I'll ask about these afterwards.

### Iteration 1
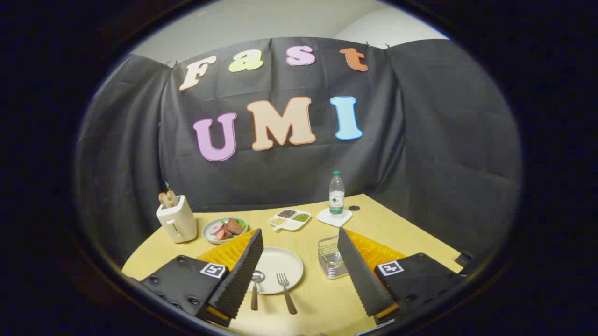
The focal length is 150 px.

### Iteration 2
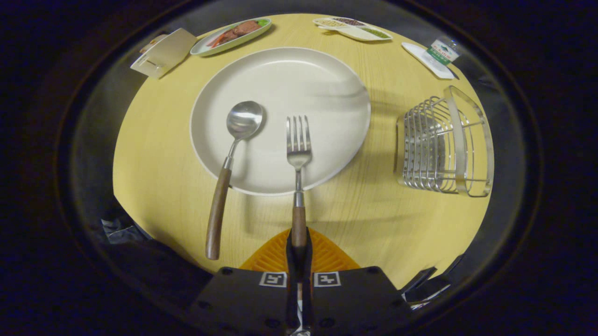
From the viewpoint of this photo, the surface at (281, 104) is 6.5 inches away.
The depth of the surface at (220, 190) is 4.8 inches.
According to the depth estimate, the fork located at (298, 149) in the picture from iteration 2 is 6.2 inches from the camera.
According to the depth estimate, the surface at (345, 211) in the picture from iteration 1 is 25.6 inches from the camera.
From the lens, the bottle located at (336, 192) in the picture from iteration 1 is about 23.0 inches away.
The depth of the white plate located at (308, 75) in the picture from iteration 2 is 6.3 inches.
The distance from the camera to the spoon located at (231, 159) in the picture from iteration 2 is 5.5 inches.
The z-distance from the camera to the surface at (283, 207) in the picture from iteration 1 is 33.8 inches.
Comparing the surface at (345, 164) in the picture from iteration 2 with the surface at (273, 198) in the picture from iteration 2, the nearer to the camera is the surface at (345, 164) in the picture from iteration 2.
